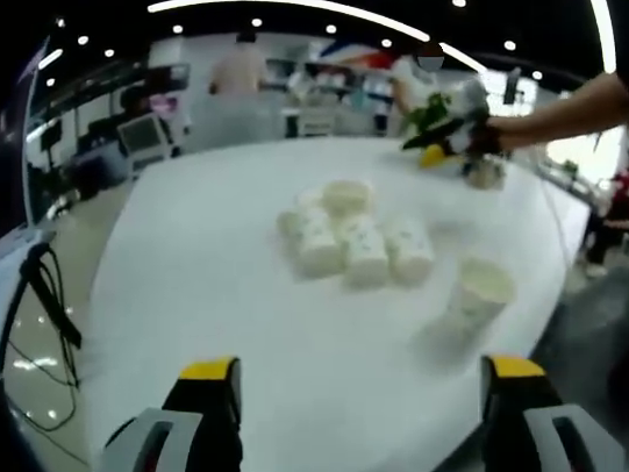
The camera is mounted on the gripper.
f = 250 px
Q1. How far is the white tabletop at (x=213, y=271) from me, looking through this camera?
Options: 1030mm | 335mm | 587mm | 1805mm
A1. 335mm

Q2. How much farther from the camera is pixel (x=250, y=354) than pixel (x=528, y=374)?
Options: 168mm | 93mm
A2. 168mm

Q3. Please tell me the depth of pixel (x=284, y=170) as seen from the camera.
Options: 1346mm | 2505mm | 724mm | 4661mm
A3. 724mm

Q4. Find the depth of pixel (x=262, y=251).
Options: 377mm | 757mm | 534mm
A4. 377mm

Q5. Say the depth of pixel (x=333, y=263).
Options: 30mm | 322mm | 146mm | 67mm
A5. 322mm

